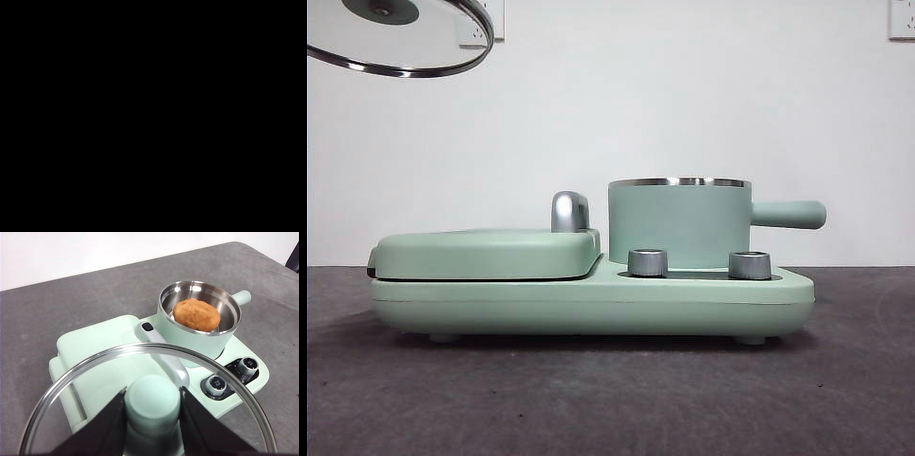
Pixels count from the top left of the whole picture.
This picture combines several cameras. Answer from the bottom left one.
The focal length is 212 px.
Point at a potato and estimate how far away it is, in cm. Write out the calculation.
Pixel: (196, 314)
Edge pixels: (174, 307), (219, 322)
Apparent size = √((219 − 174)² + (322 − 307)²) = 47 px
Actual size ≈ 8.9 cm
Distance from the camera = focal length × actual size ÷ apparent size = 212 × 8.9 ÷ 47 = 40.1 cm
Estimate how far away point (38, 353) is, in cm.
45.4
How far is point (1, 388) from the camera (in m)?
0.395
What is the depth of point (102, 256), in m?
0.675
